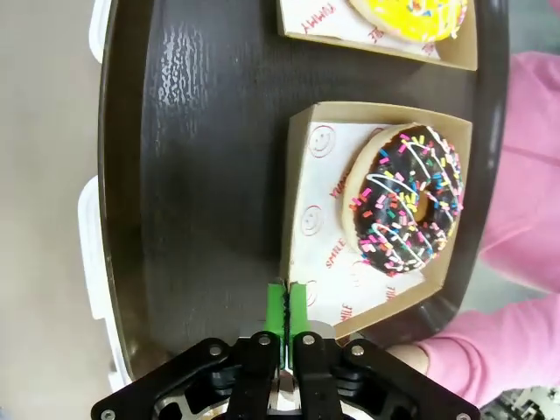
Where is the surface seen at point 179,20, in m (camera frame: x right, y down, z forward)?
(-0.054, -0.106, 0.142)

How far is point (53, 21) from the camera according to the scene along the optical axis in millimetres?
239

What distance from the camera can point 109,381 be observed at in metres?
0.389

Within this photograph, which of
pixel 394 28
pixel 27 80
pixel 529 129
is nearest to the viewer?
pixel 394 28

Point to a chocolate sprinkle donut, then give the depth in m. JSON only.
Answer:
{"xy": [404, 199], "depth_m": 0.159}

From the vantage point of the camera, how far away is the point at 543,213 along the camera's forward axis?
33.7cm

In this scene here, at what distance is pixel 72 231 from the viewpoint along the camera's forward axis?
31.9cm

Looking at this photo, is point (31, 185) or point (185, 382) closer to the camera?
point (185, 382)

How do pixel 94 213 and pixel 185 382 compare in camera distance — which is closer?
pixel 185 382

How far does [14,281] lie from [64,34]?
308 millimetres

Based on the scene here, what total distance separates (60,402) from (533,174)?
2.608ft

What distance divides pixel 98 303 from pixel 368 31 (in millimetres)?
387

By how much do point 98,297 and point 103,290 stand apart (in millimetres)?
12

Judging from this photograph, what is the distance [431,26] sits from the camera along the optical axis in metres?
0.151

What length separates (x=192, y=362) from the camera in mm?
92

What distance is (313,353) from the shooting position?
9.6 cm

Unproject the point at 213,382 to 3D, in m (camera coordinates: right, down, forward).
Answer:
(-0.022, 0.055, 0.094)

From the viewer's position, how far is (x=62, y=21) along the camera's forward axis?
0.243 m
